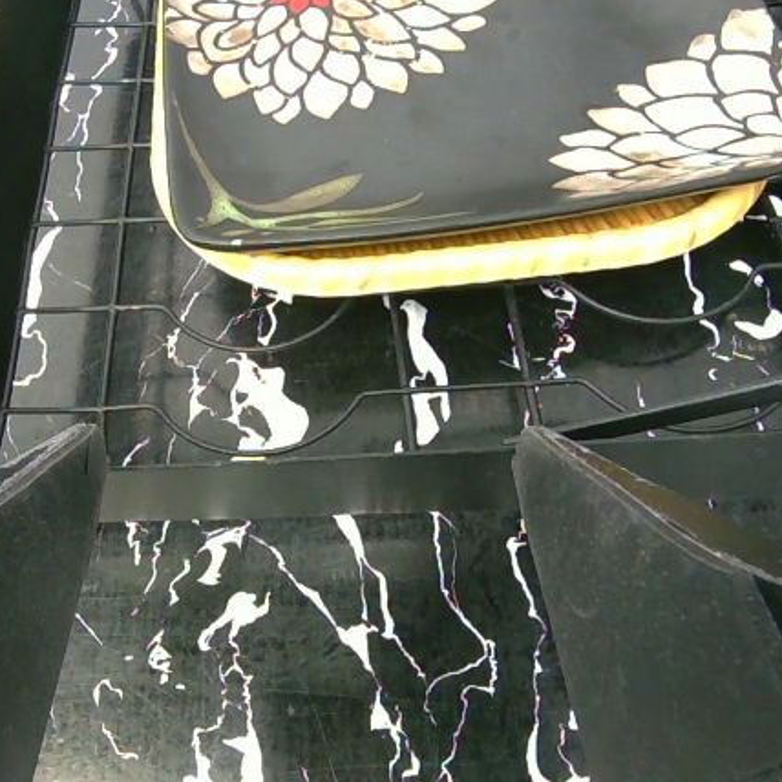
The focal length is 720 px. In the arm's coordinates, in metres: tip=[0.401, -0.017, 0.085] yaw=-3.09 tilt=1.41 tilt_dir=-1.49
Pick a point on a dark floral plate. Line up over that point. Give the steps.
Dark floral plate: pixel (455, 53)
Going straight down, the gripper lands at: (322, 483)
Offset right in the picture ≈ 0.047 m
Offset up in the picture ≈ 0.156 m
Picture right, in the arm's axes = (cos(yaw), sin(yaw)) = (cos(-3.09), sin(-3.09)) = (-0.999, -0.052)
Picture up, in the arm's axes = (-sin(yaw), cos(yaw)) = (0.052, -0.999)
Move = offset right × picture right + offset up × picture up = 0.047 × (-0.999, -0.052) + 0.156 × (0.052, -0.999) = (-0.039, -0.158) m
Target = tip + move = (0.401, -0.017) + (-0.039, -0.158) = (0.362, -0.175) m
Length of the move = √((-0.039)² + (-0.158)²) = 0.163 m
Lined up already (within 0.02 m)? 0.163 ≥ 0.02, so no
